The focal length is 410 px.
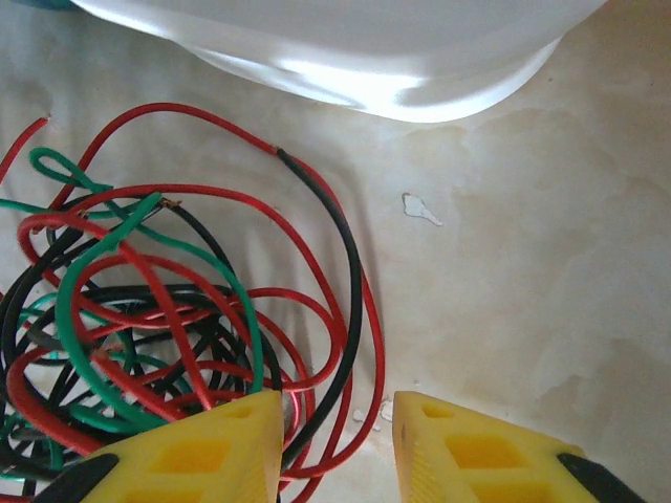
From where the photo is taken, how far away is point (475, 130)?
138mm

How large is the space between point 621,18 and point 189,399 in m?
0.176

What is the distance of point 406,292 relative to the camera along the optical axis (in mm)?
144

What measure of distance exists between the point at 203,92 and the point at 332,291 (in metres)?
0.098

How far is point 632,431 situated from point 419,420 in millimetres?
91

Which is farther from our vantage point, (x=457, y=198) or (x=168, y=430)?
(x=457, y=198)

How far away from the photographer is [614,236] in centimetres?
12.6

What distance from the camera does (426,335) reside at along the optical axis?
14.1 centimetres

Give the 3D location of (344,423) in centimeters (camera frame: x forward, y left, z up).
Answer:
(14.8, -0.3, -6.1)

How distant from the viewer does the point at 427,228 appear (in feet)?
0.466

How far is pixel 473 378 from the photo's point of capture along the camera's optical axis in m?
0.136

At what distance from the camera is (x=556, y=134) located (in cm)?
13.1

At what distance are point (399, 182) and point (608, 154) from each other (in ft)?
0.214

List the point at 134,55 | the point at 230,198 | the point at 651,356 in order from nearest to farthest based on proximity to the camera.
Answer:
the point at 651,356 → the point at 230,198 → the point at 134,55

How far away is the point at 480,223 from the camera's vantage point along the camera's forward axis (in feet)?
0.450

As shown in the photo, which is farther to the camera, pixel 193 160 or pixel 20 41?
pixel 20 41

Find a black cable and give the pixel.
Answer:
(351, 314)

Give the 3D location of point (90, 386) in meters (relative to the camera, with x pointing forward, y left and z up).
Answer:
(0.094, 0.056, -0.030)
